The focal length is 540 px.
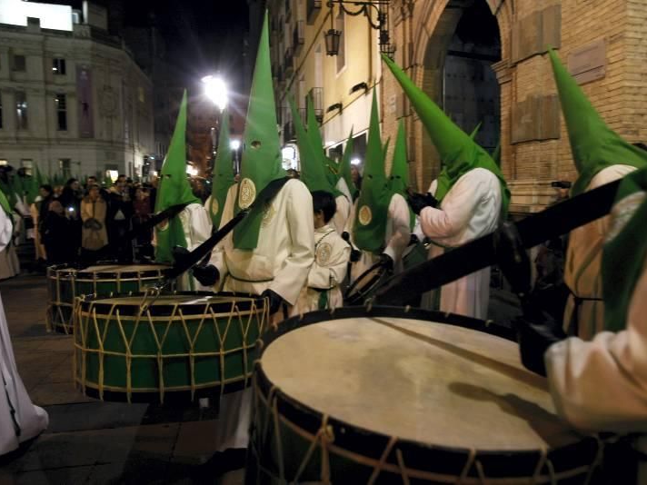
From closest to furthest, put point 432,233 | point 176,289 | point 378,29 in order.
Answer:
point 432,233 → point 176,289 → point 378,29

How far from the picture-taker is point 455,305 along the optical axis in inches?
190

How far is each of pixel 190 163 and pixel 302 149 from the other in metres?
18.4

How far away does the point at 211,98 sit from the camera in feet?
59.7

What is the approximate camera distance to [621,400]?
1.05 meters

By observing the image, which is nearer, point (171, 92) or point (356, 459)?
point (356, 459)

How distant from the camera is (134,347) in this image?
2.42 metres

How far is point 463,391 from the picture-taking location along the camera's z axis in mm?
1524

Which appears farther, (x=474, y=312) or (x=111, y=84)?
(x=111, y=84)

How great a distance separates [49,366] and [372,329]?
4.67 metres

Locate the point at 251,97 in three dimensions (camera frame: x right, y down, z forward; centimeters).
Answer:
(-49, -98, 363)

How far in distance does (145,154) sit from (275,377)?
59857mm

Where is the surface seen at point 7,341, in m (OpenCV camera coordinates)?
(-2.34, 0.74, 3.94)

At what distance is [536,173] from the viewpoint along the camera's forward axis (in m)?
8.33

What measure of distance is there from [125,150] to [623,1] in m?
46.3

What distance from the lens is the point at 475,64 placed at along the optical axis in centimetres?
1410

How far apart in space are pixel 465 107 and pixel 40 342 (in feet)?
36.8

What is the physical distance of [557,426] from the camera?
1.30 meters

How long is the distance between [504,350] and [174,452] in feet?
8.60

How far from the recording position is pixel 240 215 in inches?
132

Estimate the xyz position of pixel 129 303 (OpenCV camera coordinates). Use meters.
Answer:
(-0.93, 0.29, 2.55)

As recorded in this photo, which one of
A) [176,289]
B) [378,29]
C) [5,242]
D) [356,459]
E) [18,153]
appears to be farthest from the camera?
[18,153]

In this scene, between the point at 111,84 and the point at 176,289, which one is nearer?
the point at 176,289
